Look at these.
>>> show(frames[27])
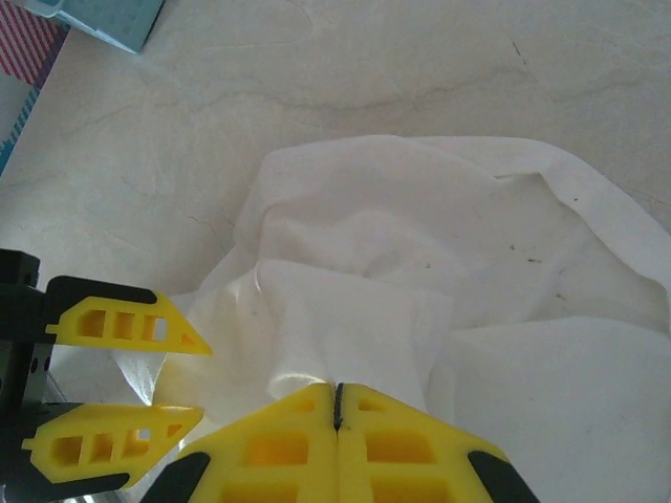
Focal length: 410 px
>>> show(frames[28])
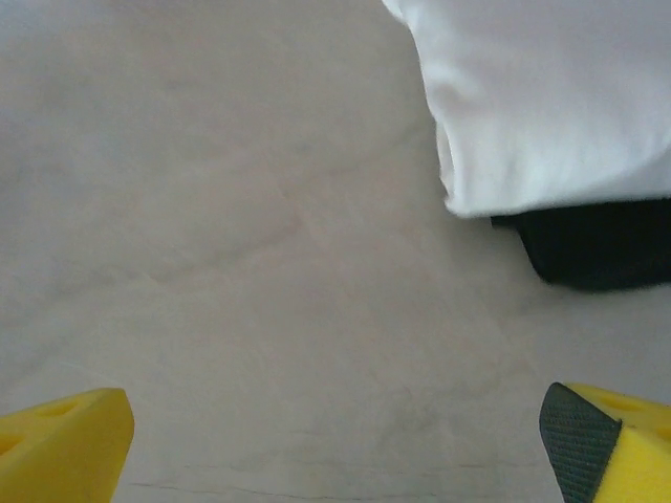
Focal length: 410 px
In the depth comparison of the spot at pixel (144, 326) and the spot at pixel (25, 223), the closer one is the spot at pixel (144, 326).
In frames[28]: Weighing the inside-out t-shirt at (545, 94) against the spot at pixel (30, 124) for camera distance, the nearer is the inside-out t-shirt at (545, 94).
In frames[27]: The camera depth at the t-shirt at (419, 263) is twenty-two centimetres.
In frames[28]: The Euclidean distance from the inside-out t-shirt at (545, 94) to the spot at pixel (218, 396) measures twenty centimetres.
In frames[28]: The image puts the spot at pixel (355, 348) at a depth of twenty centimetres.
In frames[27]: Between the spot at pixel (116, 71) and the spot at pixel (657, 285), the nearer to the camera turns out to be the spot at pixel (657, 285).
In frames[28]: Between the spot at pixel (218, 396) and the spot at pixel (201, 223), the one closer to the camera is the spot at pixel (218, 396).
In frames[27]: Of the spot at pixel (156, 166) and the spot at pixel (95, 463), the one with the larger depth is the spot at pixel (156, 166).
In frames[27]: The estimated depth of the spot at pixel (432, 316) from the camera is twenty centimetres.
